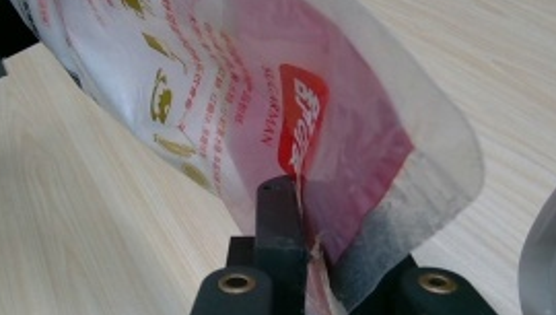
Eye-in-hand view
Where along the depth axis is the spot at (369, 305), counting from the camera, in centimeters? Approximately 7.6 cm.
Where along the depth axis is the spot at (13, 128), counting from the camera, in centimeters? Approximately 42.9 cm.
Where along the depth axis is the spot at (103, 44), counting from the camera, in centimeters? Approximately 16.9 cm.
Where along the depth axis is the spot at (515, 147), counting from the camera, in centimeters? Approximately 31.5 cm.
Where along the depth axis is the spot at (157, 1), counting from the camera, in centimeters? Approximately 13.0 cm.
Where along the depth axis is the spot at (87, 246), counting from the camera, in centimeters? Approximately 32.1 cm.
